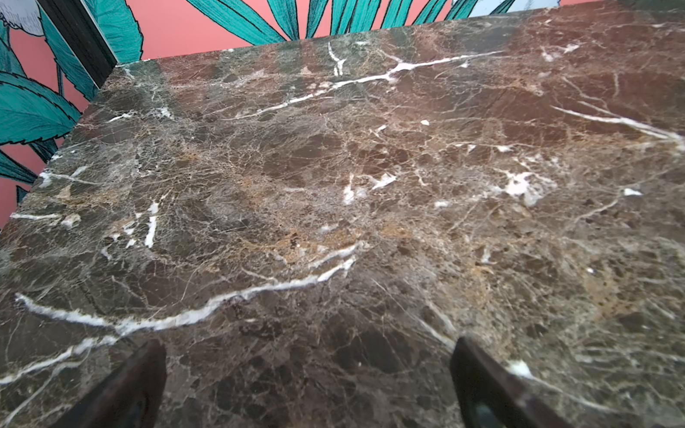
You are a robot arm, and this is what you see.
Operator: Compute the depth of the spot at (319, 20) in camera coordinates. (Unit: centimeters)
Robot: approx. 36.7 centimeters
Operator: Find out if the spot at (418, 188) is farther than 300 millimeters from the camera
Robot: no
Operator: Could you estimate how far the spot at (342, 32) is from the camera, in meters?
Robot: approx. 0.382 meters
